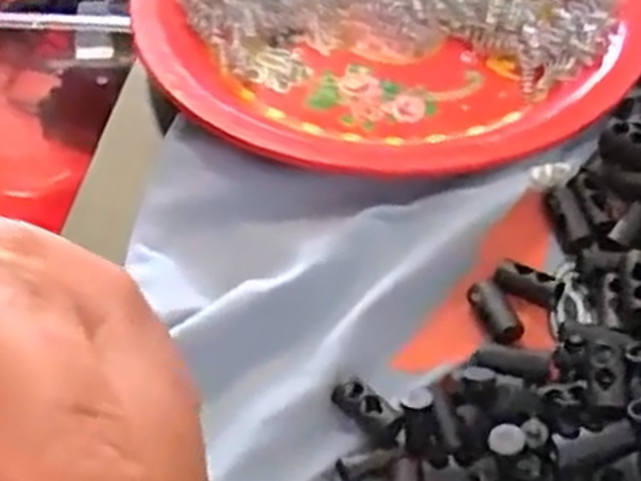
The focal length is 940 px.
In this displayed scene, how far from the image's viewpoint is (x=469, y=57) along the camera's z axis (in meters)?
0.314

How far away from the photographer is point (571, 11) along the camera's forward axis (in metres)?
0.316

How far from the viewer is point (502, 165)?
0.877 feet

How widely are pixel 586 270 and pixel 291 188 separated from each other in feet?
0.281

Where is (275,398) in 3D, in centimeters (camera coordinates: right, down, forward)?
(-1.1, 3.9, 23.1)

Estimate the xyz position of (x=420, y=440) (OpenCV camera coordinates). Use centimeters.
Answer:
(2.5, 4.9, 22.7)

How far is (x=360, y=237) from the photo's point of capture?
25.9cm

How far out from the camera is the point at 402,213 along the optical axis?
0.863 feet

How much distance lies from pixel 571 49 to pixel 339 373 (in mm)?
137

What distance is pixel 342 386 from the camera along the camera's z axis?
0.758ft

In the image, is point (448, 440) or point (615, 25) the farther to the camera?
point (615, 25)

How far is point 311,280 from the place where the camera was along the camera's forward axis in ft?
0.820

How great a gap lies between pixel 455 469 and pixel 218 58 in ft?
0.533

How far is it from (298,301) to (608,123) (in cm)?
10.4

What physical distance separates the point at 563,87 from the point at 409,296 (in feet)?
0.300

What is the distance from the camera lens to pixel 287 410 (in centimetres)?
23.0

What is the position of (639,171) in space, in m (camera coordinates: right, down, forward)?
(0.090, -0.019, 0.266)

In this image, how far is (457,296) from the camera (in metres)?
0.249
